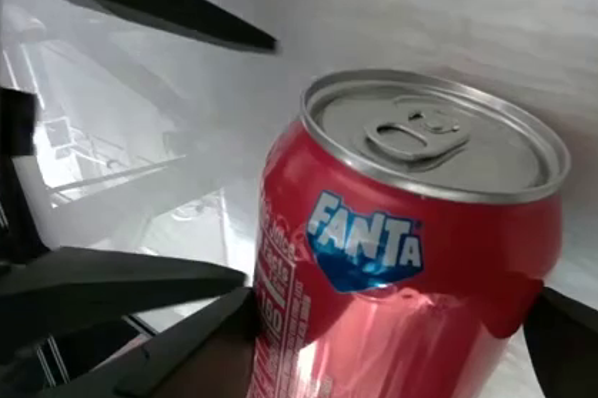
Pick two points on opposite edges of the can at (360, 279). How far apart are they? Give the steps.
Physical size ≈ 5.5 cm
Edges: (256, 272), (536, 293)
Apparent size = √((536 - 256)² + (293 - 272)²) = 281 px
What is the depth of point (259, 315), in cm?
9.7
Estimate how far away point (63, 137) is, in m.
0.277
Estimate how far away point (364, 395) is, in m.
0.090
